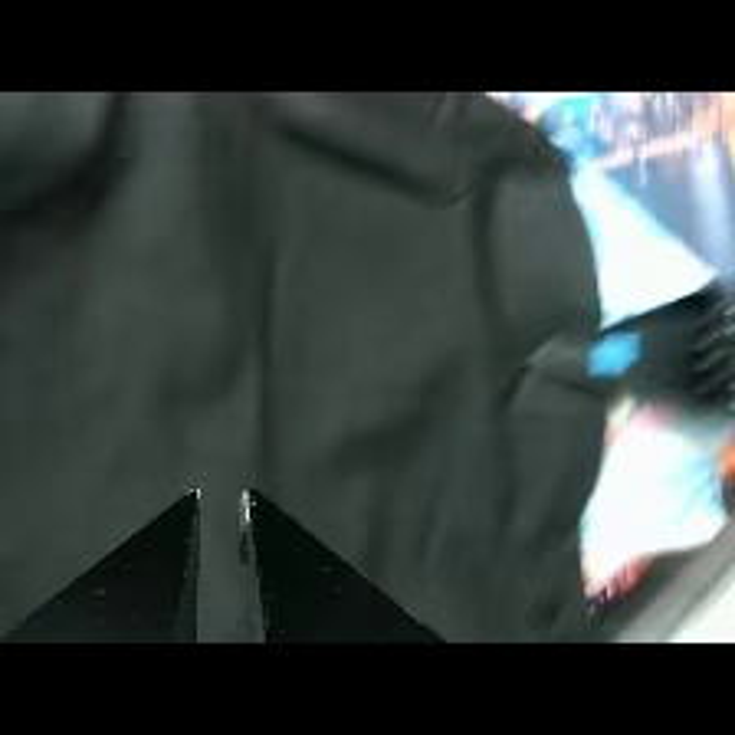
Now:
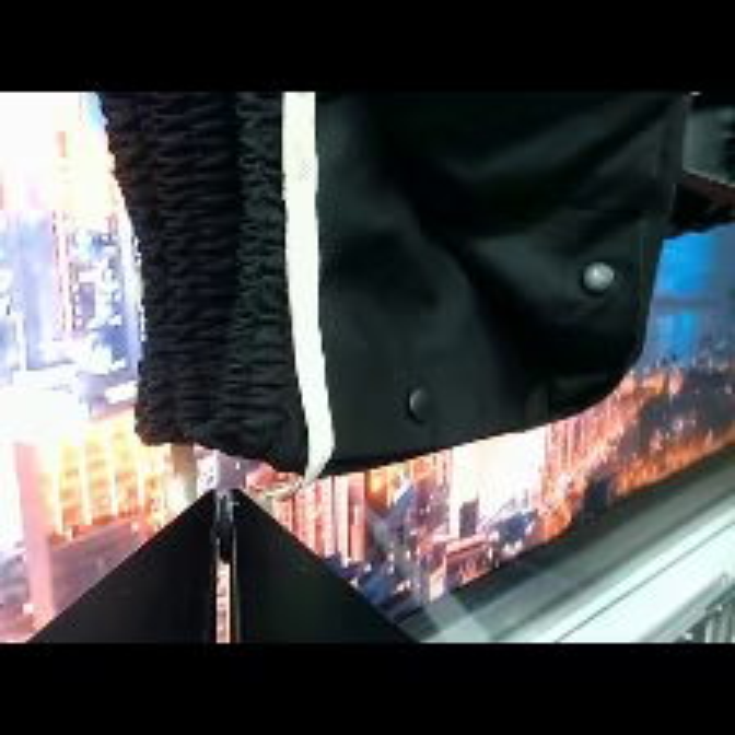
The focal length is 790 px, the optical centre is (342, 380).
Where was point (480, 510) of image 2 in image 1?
out of view
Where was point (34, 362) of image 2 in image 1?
out of view
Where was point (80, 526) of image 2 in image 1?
out of view
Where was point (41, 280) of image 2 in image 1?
out of view
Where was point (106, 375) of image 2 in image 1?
out of view
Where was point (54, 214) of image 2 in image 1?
out of view
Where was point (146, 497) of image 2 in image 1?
out of view
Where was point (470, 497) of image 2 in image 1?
out of view
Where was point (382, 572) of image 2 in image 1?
out of view
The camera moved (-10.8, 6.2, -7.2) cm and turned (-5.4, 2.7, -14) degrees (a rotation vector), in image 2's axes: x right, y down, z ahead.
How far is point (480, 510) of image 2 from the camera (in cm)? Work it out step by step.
Match in image 1: out of view, so can't triangulate
Depth: about 38.7 cm
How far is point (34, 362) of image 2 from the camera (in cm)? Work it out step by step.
Match in image 1: out of view, so can't triangulate
Depth: about 24.5 cm
